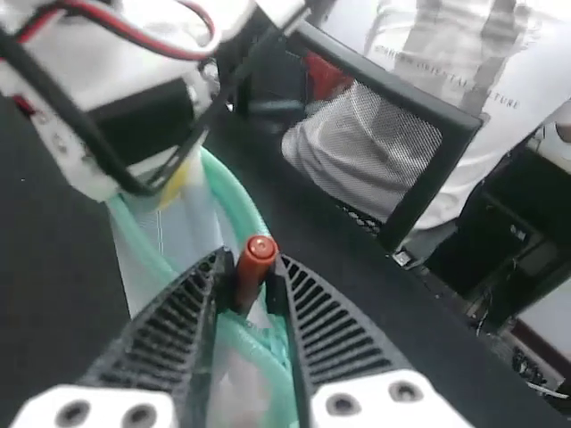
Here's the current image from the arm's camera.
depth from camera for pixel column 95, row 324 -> ~0.305m
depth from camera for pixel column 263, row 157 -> ~0.575m
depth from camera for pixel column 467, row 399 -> ~0.390m
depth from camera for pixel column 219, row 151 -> ~0.543m
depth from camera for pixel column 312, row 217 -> ~0.513m
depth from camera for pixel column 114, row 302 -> ~0.324m
